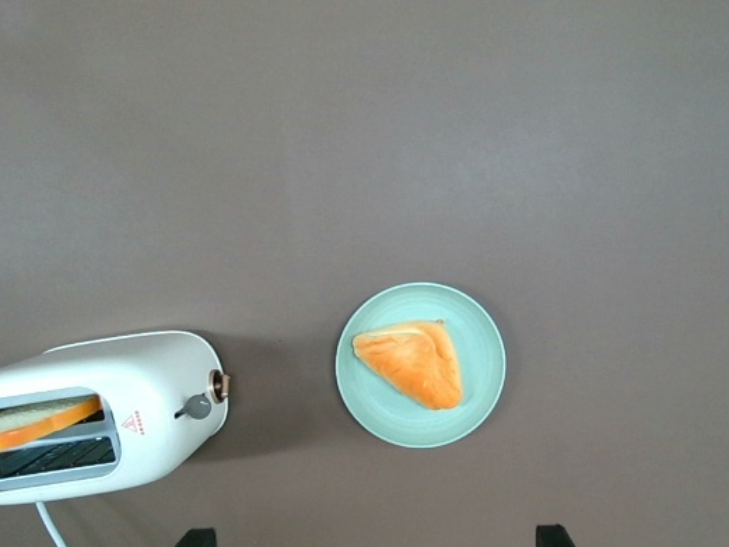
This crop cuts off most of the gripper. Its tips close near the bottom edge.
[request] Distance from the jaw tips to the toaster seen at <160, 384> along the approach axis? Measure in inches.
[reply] 14.0 inches
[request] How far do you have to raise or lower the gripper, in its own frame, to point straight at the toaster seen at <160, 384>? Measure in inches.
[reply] down 1.5 inches
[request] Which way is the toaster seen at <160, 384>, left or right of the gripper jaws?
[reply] left
